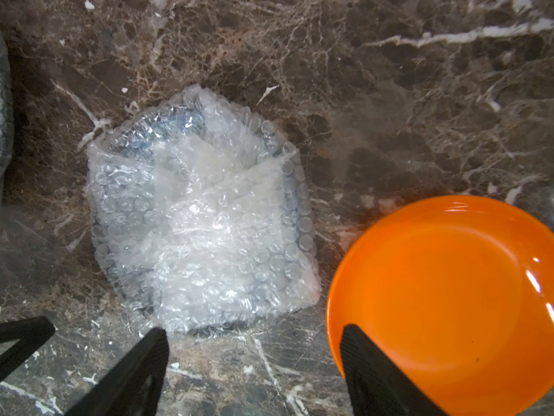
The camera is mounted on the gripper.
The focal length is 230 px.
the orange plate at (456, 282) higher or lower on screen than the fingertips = higher
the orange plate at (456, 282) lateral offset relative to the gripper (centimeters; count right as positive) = 14
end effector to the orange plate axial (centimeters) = 6
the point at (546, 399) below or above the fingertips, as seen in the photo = below
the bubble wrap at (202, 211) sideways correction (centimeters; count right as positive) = -3
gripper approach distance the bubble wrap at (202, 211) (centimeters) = 6
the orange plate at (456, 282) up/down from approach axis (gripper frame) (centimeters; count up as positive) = -3
